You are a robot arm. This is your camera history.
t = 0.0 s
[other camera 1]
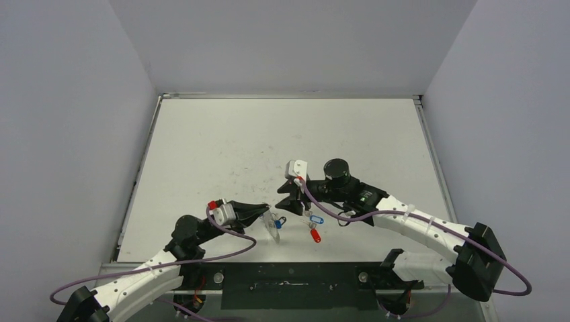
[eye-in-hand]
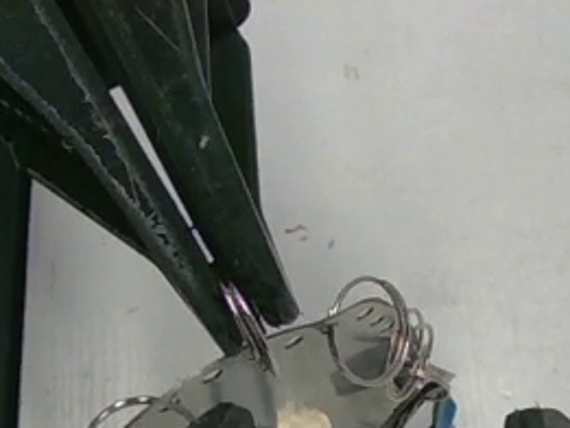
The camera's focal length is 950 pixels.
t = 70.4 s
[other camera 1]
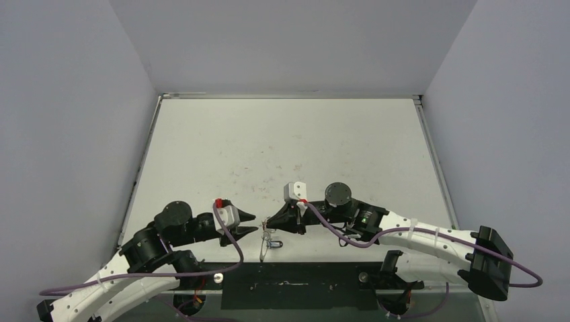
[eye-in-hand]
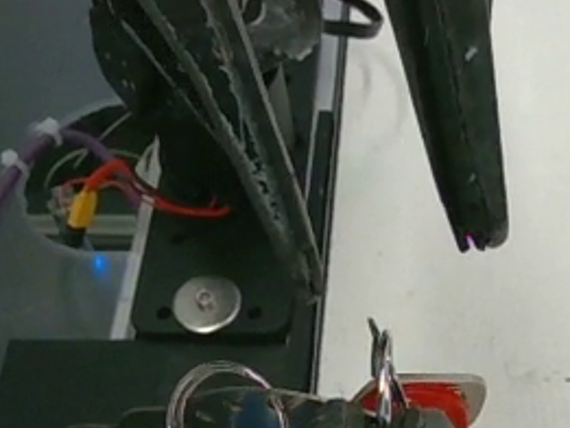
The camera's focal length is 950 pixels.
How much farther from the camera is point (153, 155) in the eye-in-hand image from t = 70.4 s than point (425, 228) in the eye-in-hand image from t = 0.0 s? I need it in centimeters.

9.3 centimetres

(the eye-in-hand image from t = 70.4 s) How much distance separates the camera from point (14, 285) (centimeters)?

45.7 centimetres

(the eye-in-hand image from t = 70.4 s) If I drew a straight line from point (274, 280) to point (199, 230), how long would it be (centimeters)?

4.7 centimetres

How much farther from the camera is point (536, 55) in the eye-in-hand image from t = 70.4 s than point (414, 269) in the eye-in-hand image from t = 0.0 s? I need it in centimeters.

12.3 centimetres

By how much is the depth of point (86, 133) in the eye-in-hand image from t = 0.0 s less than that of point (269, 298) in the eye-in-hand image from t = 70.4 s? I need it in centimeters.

26.5 centimetres

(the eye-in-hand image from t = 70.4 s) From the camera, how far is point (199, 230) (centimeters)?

45.0 centimetres

